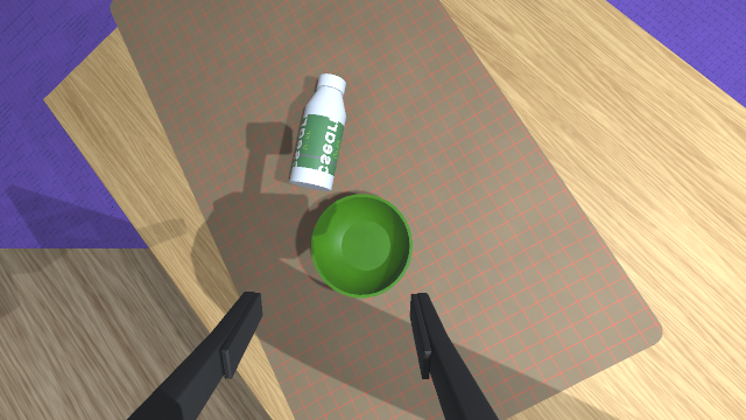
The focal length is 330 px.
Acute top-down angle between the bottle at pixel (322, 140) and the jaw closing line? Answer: 80°.
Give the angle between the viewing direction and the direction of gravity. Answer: 11°.
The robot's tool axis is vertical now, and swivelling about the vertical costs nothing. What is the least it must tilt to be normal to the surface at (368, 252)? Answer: 0°.
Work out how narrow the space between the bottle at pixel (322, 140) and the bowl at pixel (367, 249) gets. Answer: 2 centimetres.
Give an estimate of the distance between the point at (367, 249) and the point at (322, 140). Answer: 12 centimetres.
